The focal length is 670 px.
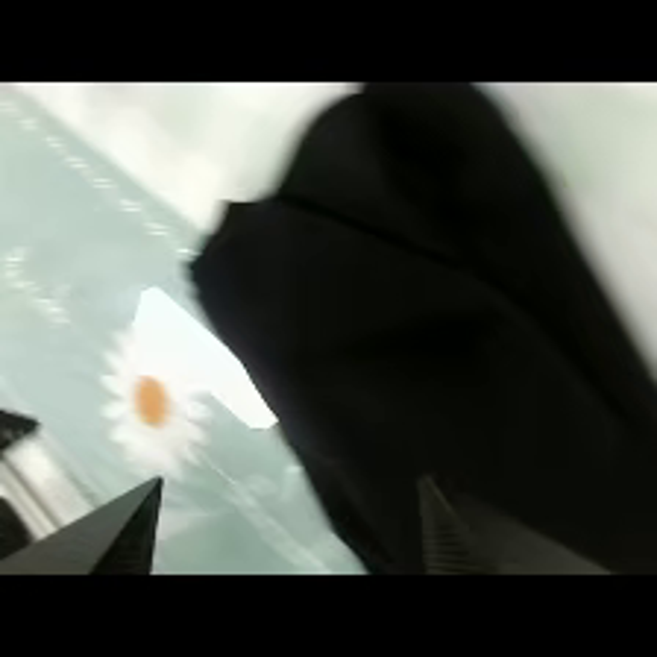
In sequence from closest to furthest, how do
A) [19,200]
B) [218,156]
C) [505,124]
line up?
[505,124], [218,156], [19,200]

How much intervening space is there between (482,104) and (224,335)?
206 millimetres

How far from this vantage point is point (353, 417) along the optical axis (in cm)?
38.2

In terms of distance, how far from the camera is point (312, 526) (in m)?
0.439

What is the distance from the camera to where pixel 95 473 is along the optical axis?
1.945 feet

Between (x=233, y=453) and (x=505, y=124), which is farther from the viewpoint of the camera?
(x=233, y=453)

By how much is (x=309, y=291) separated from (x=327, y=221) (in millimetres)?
40

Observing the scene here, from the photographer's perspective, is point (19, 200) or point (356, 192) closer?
point (356, 192)

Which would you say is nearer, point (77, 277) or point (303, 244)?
point (303, 244)

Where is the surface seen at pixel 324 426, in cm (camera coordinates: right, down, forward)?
(2.3, 3.6, 39.5)

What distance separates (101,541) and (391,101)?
26.6 centimetres

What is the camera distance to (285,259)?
384 millimetres

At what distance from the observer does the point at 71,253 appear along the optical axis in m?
0.555

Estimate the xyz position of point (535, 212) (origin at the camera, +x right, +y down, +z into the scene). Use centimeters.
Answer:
(11.3, -6.9, 30.5)

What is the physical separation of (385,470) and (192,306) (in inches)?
7.26

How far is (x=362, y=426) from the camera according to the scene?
0.379 metres

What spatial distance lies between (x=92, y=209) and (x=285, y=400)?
0.240 meters

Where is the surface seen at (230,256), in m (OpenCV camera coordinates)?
(-0.034, -0.066, 0.411)

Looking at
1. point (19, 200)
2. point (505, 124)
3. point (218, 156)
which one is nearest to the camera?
point (505, 124)

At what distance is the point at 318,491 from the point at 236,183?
0.202 meters

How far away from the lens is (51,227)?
0.568 m

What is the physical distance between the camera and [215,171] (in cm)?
43.3

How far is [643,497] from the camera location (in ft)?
0.996
